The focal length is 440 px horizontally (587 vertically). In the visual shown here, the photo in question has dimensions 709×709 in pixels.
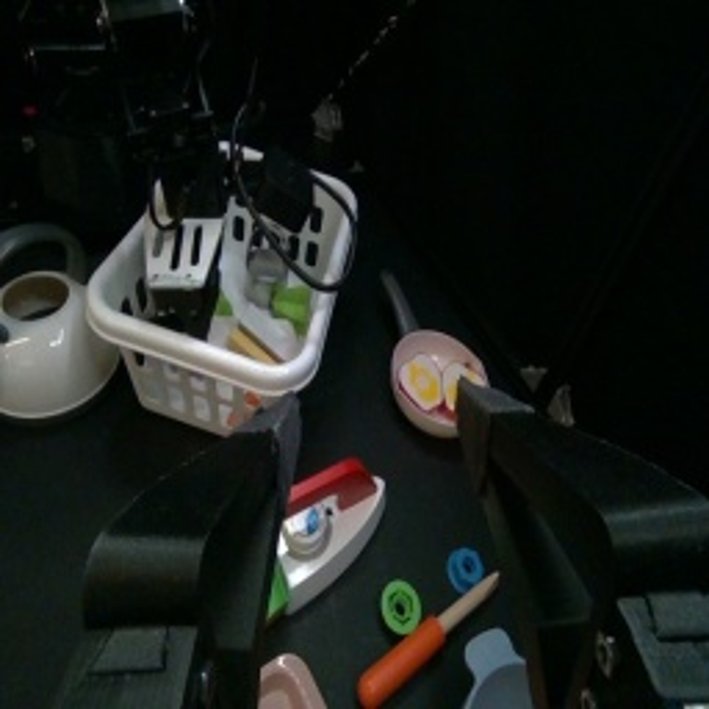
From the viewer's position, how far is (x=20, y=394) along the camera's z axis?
40.3 centimetres

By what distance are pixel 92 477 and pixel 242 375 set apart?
0.17 m

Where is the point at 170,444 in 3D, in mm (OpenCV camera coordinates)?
(-182, 67, 422)

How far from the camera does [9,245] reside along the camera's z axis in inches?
20.09

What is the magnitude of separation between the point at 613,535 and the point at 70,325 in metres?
0.48

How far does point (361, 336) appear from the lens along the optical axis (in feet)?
1.84

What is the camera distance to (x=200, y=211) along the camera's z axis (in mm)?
369

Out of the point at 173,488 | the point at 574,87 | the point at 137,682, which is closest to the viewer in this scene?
the point at 137,682

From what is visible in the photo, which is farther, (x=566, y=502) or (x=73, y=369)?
(x=73, y=369)

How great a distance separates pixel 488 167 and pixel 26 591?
1.892ft

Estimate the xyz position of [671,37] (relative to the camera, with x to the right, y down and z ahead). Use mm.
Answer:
(276, -207, 378)

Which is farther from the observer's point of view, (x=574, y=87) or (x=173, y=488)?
(x=574, y=87)

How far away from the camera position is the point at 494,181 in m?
0.56

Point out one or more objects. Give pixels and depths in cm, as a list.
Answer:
- white pot (40, 333): 40.9 cm
- egg plate (436, 380): 49.0 cm

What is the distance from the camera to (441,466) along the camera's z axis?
1.523 feet

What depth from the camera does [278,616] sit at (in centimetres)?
33.6

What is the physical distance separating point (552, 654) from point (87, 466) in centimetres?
41.6

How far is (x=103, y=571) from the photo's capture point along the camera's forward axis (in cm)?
7.0
